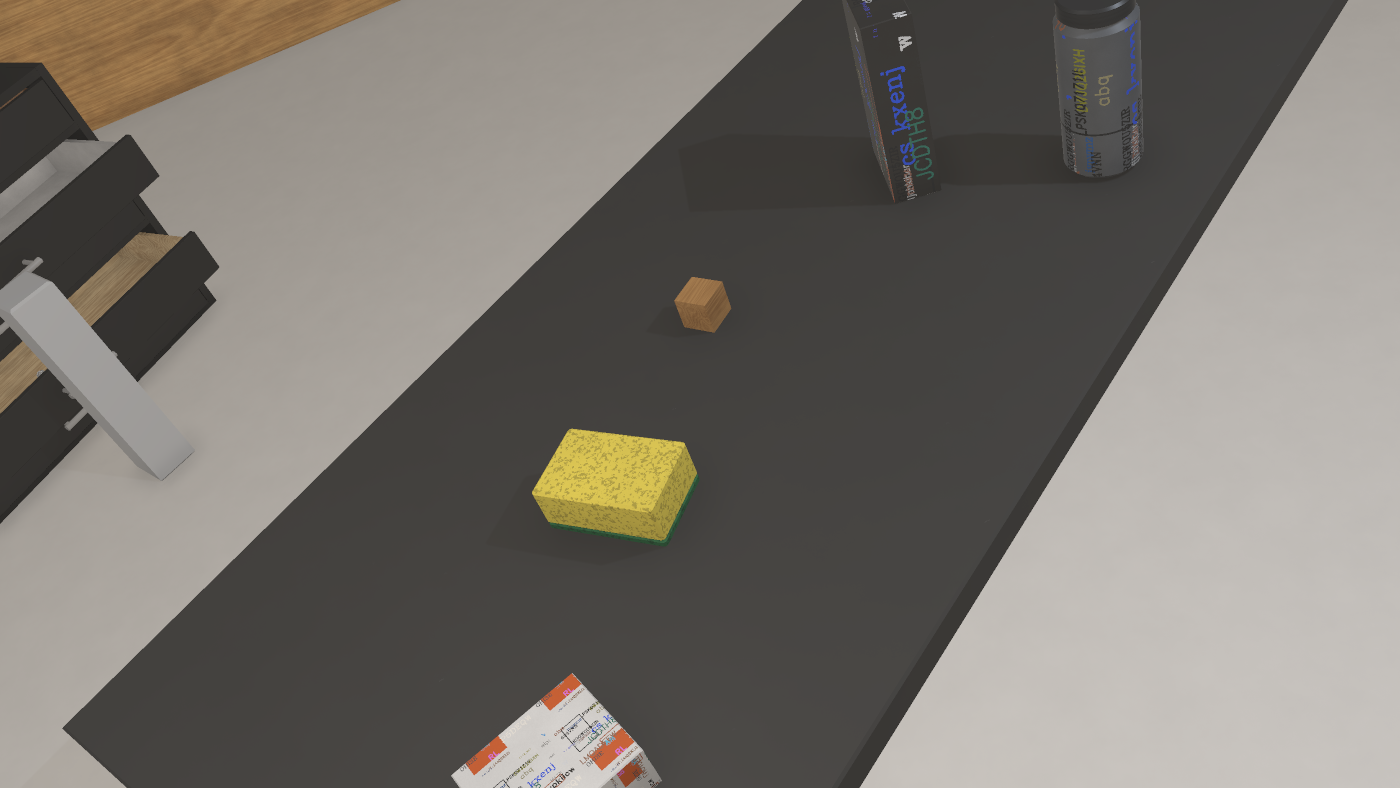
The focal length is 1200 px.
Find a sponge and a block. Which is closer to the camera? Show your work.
Sponge: pixel (617, 486), depth ≈ 81.2 cm
Block: pixel (703, 304), depth ≈ 94.1 cm
Compare the depths: 81.2 < 94.1
Closer: sponge
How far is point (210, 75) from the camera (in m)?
3.183
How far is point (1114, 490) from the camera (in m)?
1.491
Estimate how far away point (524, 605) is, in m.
0.815
